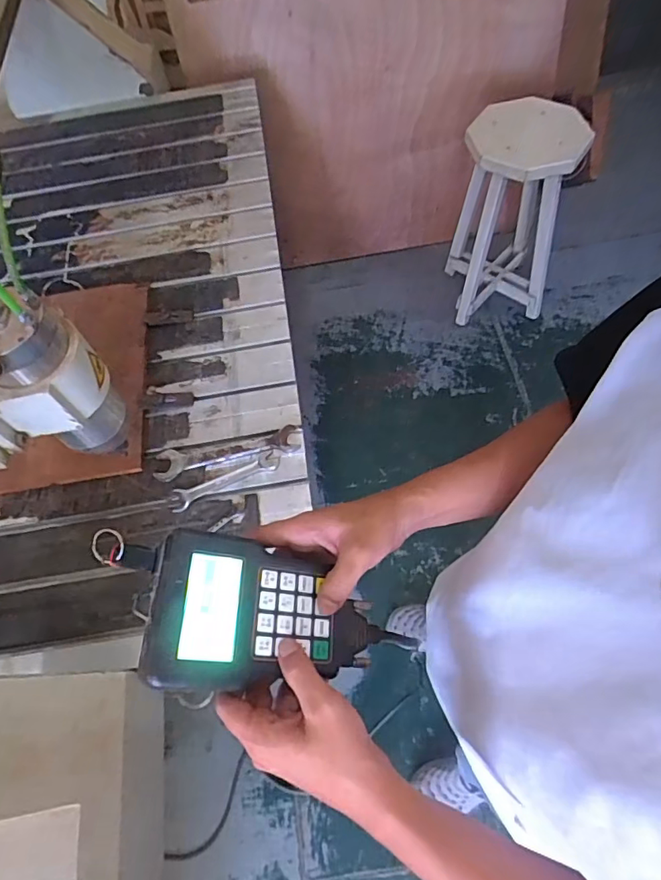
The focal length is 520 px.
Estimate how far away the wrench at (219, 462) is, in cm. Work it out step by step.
Edges: (155, 470), (302, 437)
Physical span across the view: about 26.0 cm
Span in pixels = sqrt((302 - 155)^2 + (470 - 437)^2) = 151 px
Depth = focal length * physical span / span in pixels = 520 * 26.0 / 151 = 89.5 cm
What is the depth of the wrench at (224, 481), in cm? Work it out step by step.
Edges: (168, 502), (282, 451)
Physical span across the view: about 20.8 cm
Span in pixels = sqrt((282 - 168)^2 + (502 - 451)^2) = 125 px
Depth = focal length * physical span / span in pixels = 520 * 20.8 / 125 = 86.5 cm
